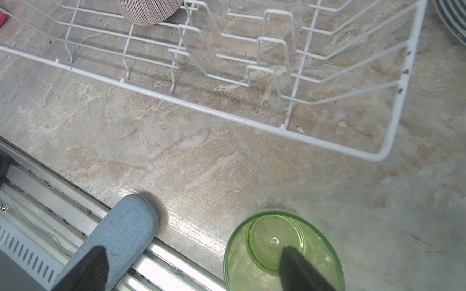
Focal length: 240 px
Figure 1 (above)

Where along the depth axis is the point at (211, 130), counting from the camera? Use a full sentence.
The point at (211, 130) lies at roughly 29.4 centimeters from the camera.
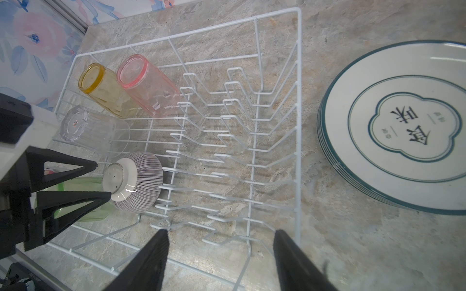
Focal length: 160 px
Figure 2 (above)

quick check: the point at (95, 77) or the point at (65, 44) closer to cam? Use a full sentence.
Between the point at (95, 77) and the point at (65, 44), the one closer to the camera is the point at (95, 77).
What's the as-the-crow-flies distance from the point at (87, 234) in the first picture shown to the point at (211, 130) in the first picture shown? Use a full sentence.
The actual distance between the point at (87, 234) in the first picture shown and the point at (211, 130) in the first picture shown is close to 21.9 centimeters.
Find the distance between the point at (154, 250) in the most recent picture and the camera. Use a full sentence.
The distance between the lens and the point at (154, 250) in the most recent picture is 7.6 centimeters.
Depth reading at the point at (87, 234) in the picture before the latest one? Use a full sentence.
The distance between the lens and the point at (87, 234) in the picture before the latest one is 30.5 centimeters.
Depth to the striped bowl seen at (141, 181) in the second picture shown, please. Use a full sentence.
Looking through the camera, the striped bowl seen at (141, 181) in the second picture shown is about 27.7 centimeters away.
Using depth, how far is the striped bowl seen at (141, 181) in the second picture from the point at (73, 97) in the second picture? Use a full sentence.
Going straight from the striped bowl seen at (141, 181) in the second picture to the point at (73, 97) in the second picture covers 47.2 centimeters.
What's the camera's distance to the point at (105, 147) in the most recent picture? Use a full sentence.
The point at (105, 147) in the most recent picture lies at roughly 33.5 centimeters from the camera.
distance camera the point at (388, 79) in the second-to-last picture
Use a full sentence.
The estimated depth of the point at (388, 79) in the second-to-last picture from the camera is 27.6 centimeters.
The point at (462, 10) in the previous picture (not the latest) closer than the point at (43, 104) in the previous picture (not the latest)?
yes
